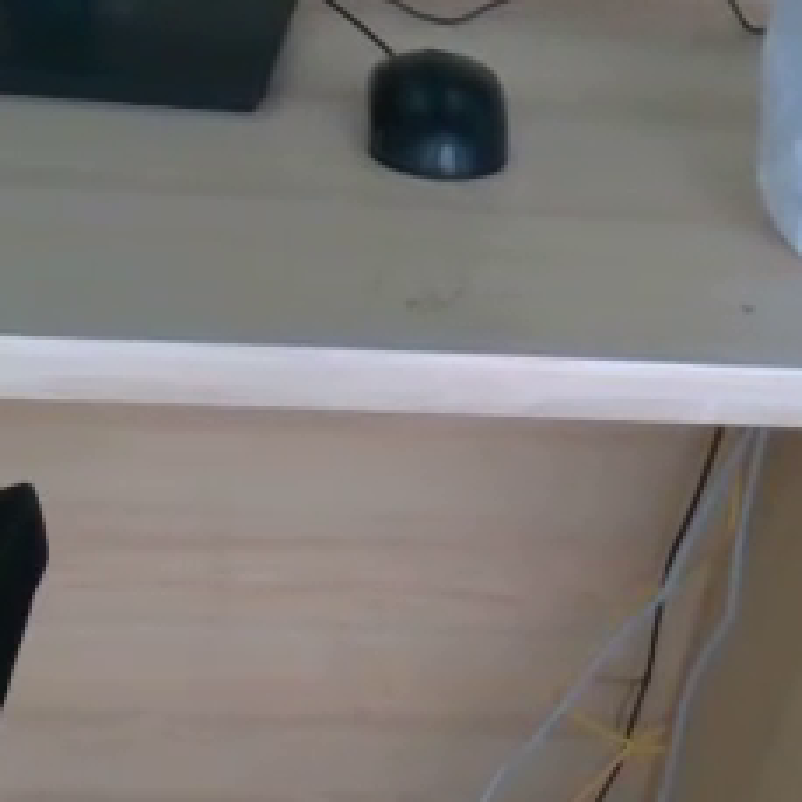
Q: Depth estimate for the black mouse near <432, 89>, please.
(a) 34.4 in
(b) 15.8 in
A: (b) 15.8 in
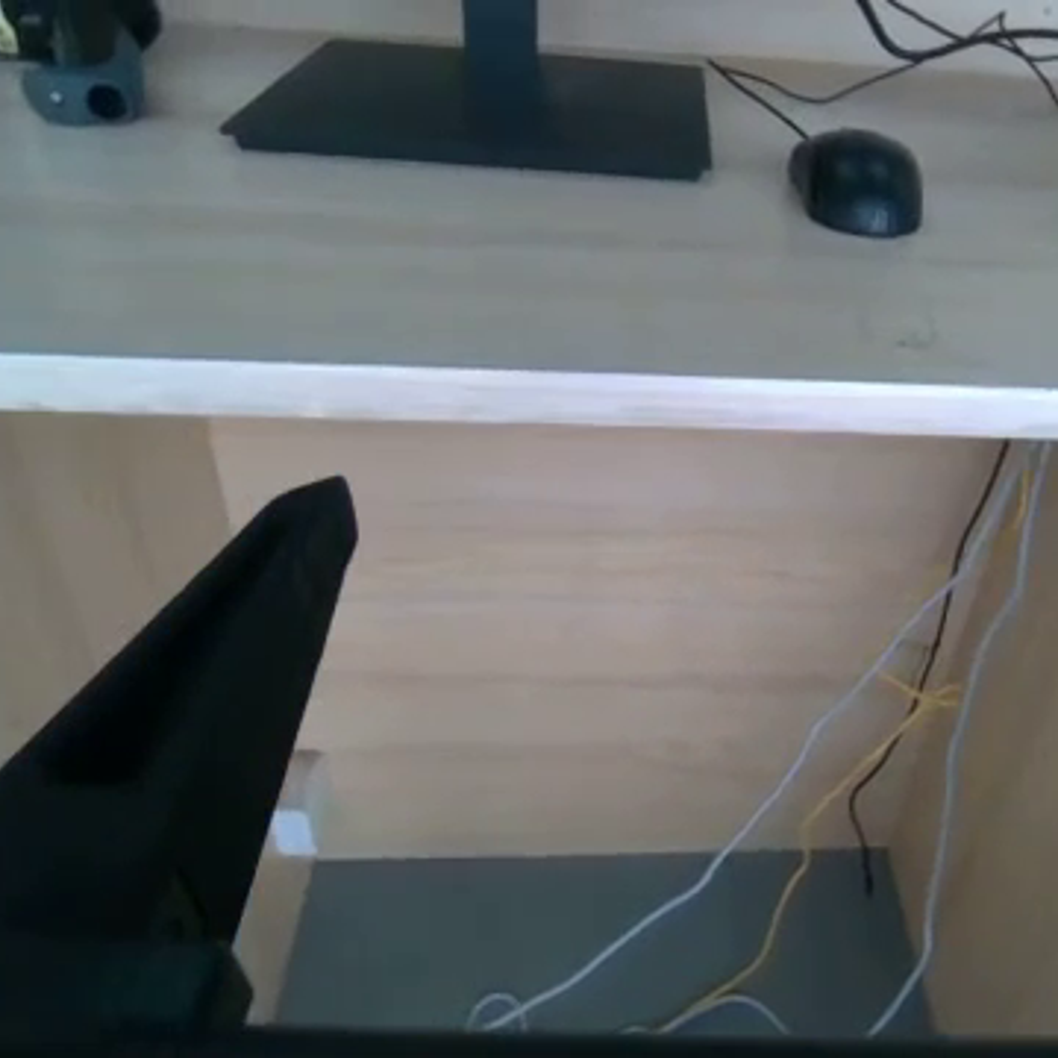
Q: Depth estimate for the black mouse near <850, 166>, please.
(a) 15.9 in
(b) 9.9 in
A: (a) 15.9 in
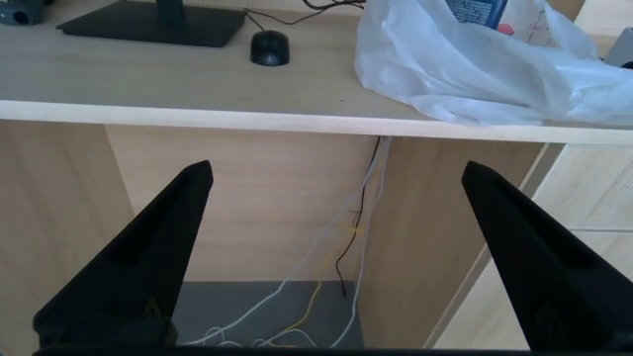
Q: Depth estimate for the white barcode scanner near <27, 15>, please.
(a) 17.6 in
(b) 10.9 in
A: (a) 17.6 in
